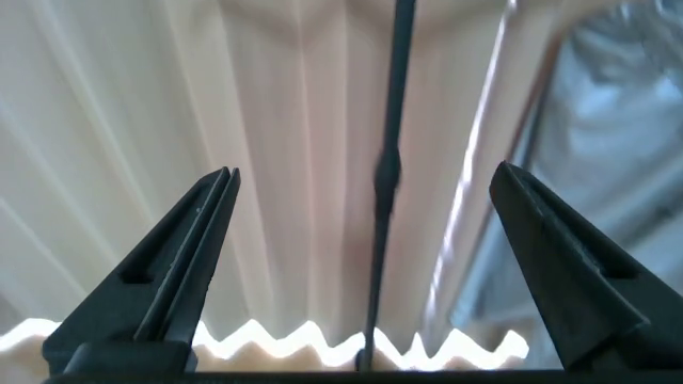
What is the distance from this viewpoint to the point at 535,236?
119mm
